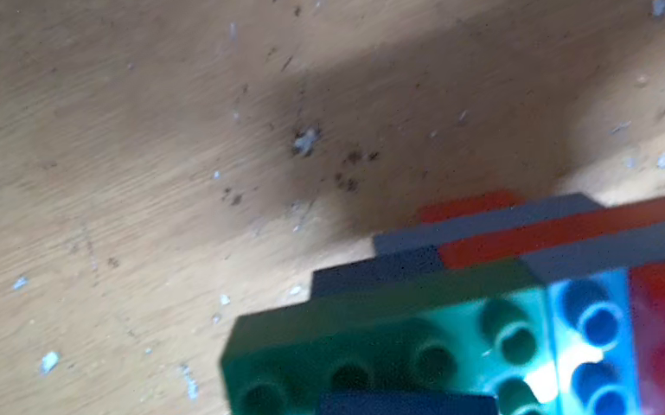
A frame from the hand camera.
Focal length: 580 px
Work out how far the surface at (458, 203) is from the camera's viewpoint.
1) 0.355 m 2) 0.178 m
2
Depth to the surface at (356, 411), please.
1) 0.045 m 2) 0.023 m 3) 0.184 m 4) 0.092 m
4
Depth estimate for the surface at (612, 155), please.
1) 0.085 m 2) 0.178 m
2
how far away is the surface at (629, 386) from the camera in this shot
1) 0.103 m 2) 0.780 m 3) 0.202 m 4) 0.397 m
1
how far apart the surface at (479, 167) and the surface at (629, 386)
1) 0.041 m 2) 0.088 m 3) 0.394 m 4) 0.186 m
2
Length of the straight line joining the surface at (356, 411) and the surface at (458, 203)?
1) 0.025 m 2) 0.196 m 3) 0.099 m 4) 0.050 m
3
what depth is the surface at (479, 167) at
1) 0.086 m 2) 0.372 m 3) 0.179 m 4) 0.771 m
3
